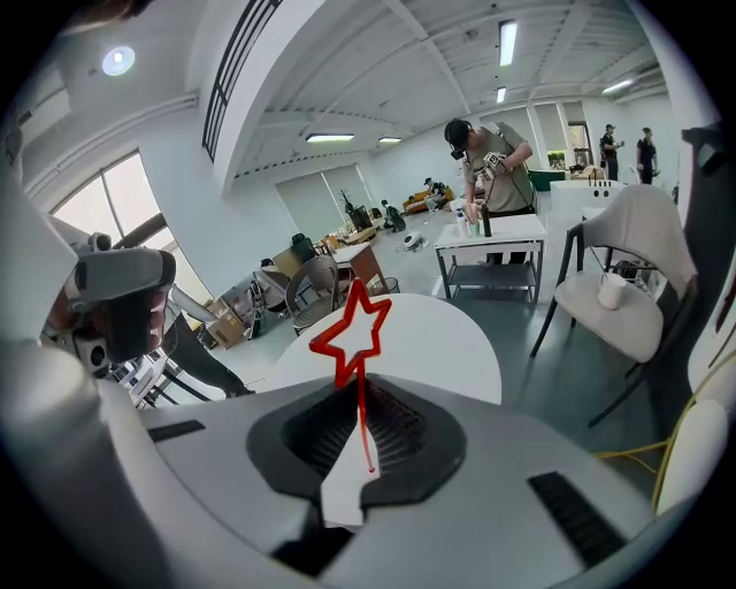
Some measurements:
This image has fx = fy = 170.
Operator: Do you think point [523, 326] or point [438, 138] is closer to the camera?
Robot: Point [523, 326]
Operator: Find the distance between point [236, 234] and the camera.
Robot: 3.09 m
Operator: Where in the image can you see the star?
Robot: [357, 327]
